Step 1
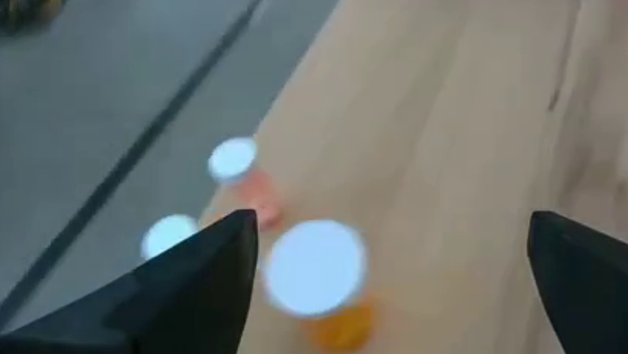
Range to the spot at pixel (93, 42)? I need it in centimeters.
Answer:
Approx. 229.2 cm
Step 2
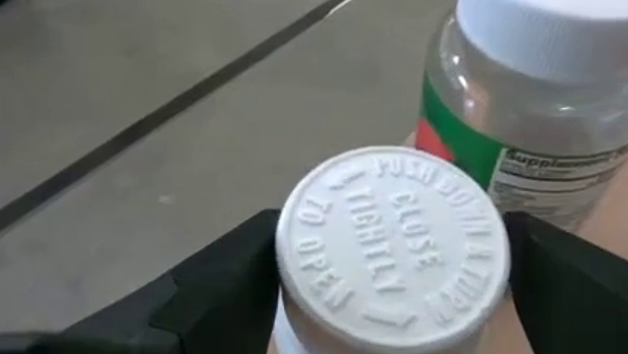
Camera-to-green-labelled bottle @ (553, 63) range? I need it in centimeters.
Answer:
Approx. 10.4 cm
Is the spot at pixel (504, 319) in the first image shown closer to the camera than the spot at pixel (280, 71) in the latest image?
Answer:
Yes
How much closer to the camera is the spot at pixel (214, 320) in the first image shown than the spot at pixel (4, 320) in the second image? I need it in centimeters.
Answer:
115.5 cm
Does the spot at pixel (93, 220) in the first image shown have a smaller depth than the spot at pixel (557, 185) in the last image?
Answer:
No
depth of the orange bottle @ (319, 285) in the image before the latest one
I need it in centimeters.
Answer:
Approx. 21.1 cm
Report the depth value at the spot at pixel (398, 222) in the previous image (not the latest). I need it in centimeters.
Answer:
Approx. 29.4 cm
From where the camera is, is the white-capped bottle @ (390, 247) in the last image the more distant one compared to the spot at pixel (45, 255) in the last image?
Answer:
No
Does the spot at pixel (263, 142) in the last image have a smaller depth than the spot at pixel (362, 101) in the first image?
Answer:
No
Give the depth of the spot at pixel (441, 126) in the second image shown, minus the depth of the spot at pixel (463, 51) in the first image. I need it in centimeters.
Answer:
-22.9 cm
